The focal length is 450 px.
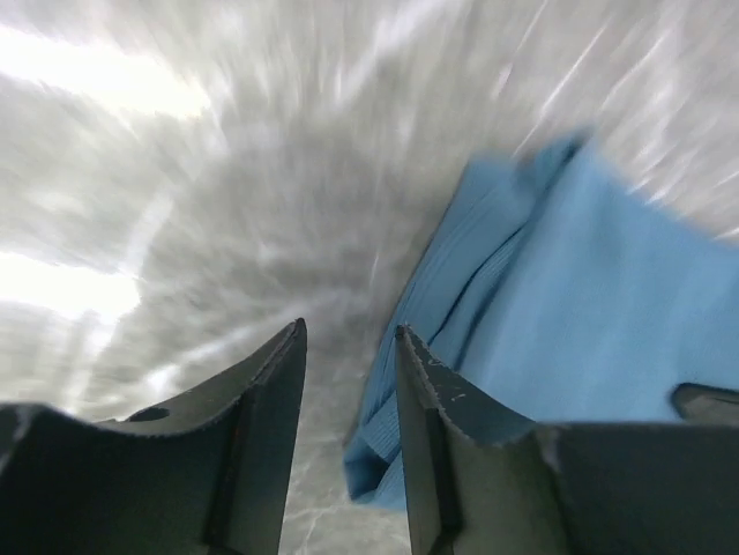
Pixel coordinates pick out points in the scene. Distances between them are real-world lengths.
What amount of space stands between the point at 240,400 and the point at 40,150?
12.4 centimetres

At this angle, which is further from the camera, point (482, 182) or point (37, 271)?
point (482, 182)

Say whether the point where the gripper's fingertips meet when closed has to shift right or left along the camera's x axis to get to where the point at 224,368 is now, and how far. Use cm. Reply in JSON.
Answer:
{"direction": "left", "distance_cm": 5.3}

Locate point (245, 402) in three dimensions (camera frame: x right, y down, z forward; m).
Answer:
(-0.023, 0.023, 0.083)

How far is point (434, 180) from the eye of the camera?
0.19 m

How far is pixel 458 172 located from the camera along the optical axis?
19.4 cm

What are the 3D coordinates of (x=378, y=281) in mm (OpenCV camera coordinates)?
(4, 0, 196)

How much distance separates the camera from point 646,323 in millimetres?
237

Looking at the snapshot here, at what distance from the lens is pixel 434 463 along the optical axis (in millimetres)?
63

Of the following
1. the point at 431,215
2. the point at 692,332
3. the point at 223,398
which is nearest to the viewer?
the point at 223,398

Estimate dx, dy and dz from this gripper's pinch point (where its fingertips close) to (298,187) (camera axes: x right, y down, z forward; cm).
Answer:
(-2.1, -5.4, 2.6)

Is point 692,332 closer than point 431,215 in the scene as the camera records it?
No

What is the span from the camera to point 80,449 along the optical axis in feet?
0.13

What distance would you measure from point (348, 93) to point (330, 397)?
0.423ft

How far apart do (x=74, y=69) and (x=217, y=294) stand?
88mm

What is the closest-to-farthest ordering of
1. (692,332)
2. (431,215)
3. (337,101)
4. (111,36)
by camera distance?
1. (111,36)
2. (337,101)
3. (431,215)
4. (692,332)

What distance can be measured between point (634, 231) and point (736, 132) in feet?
0.27

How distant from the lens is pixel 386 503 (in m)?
0.22

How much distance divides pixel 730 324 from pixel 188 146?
0.29m

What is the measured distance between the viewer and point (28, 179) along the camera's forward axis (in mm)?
148

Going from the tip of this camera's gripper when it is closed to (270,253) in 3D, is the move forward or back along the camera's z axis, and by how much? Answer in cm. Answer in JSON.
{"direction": "forward", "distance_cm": 3.0}

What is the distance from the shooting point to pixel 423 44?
0.573 feet

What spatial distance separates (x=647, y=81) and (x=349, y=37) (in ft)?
0.48

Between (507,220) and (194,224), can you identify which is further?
(507,220)

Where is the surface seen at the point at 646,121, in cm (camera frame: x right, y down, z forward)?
(13.5, -7.7, 21.6)

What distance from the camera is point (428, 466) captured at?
68 mm

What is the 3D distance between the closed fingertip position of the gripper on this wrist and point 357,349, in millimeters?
55
